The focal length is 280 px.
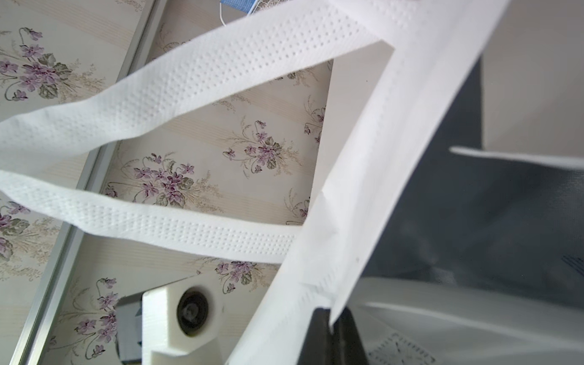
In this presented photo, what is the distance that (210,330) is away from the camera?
0.515 ft

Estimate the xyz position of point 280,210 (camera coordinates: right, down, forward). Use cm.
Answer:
(-2.1, 5.7, 65.3)

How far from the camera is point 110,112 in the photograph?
0.123 m

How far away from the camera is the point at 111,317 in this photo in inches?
20.62

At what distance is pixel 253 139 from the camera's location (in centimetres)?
63.8

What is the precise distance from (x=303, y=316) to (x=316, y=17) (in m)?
0.097

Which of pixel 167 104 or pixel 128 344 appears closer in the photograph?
pixel 167 104

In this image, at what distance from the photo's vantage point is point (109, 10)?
0.538 meters

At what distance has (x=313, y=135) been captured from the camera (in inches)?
27.48

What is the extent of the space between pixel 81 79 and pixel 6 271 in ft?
0.947

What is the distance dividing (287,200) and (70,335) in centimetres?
40.8

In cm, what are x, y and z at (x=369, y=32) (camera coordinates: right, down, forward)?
(2.8, -4.9, 9.3)

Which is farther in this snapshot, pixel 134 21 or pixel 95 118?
pixel 134 21

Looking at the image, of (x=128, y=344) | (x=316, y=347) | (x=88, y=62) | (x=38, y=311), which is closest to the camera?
(x=316, y=347)

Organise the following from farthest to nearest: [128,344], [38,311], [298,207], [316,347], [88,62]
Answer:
[298,207] > [88,62] > [38,311] > [128,344] > [316,347]

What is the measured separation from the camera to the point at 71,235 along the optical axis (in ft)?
1.565

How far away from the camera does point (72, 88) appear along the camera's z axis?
0.514 metres

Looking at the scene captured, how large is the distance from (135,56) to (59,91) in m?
0.125

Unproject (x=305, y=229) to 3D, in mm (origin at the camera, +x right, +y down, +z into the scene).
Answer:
(6, 17, 113)

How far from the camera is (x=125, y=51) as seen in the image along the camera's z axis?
54.5 centimetres

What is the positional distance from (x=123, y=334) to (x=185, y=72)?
0.419 feet

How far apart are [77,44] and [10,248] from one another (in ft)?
1.030
